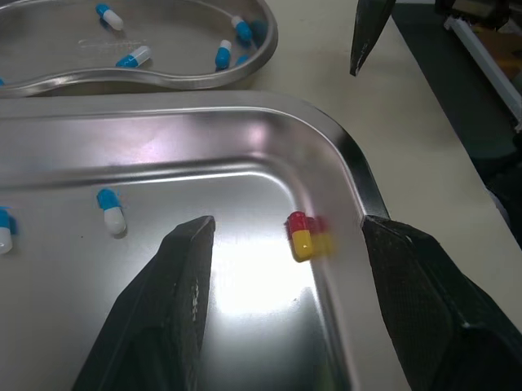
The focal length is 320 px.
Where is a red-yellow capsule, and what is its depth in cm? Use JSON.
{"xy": [298, 224], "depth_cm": 13.3}
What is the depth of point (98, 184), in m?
0.136
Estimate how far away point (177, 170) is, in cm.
14.4
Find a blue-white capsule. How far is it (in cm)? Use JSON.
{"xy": [241, 28], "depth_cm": 18.4}
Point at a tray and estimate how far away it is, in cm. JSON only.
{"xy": [57, 44], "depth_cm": 17.4}
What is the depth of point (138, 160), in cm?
13.9
